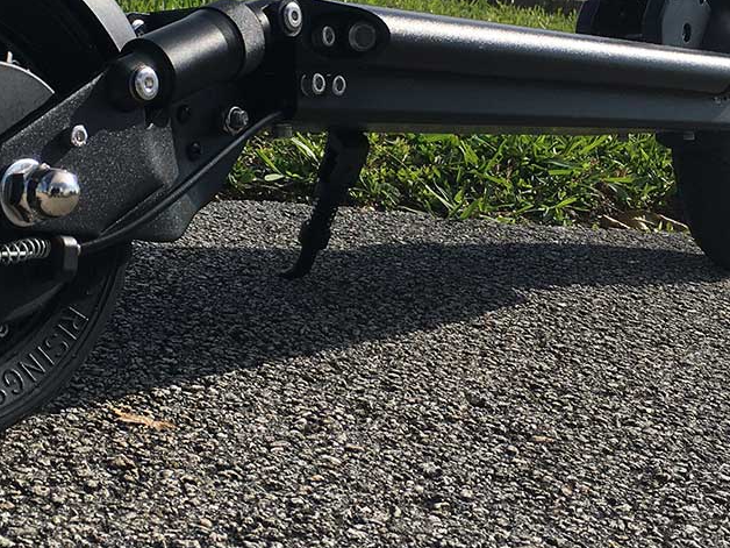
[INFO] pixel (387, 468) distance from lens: 89.0 cm
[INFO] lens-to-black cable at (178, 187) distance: 87.2 cm
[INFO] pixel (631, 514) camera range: 87.7 cm
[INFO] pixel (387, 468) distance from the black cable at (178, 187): 15.5 cm
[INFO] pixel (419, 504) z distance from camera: 85.7 cm
